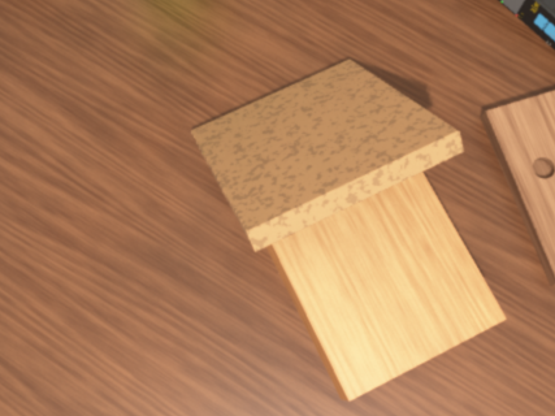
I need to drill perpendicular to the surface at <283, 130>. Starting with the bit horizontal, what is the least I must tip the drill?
roughly 46°
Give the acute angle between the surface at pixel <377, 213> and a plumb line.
roughly 90°
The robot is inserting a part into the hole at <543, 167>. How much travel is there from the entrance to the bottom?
roughly 0.5 cm
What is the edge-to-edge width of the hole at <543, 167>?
roughly 1.2 cm
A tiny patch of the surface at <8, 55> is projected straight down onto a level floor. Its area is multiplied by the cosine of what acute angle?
roughly 0°
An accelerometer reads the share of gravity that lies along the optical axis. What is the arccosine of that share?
roughly 15°
